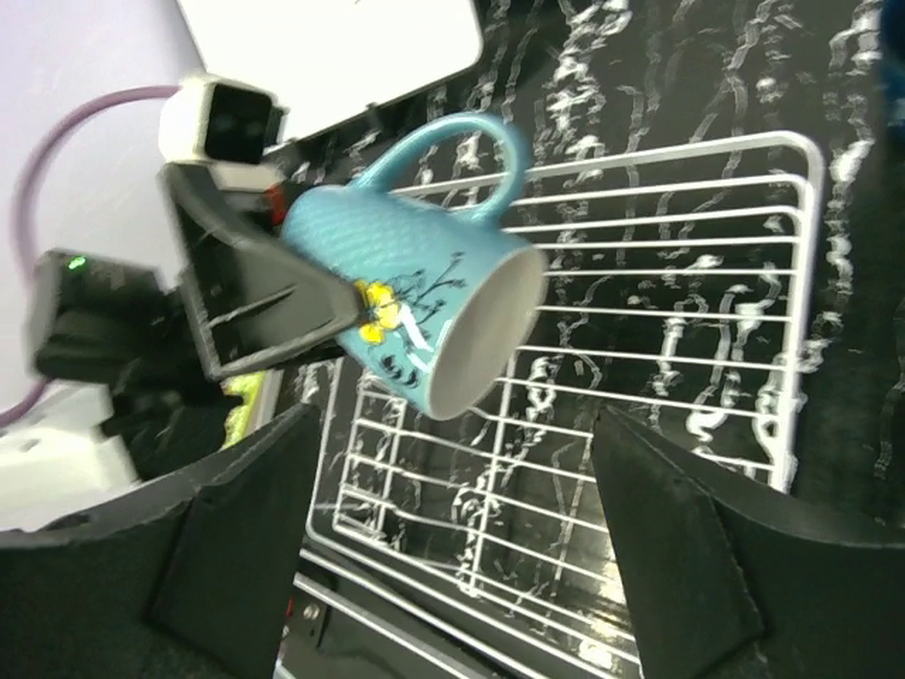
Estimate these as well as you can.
Measured along the approach axis, the fingertips are short of the light teal-blue cup at <410, 318> by 5.7 cm.
Aligning the TCP with the light teal-blue cup at <410, 318> requires a shift to the left.
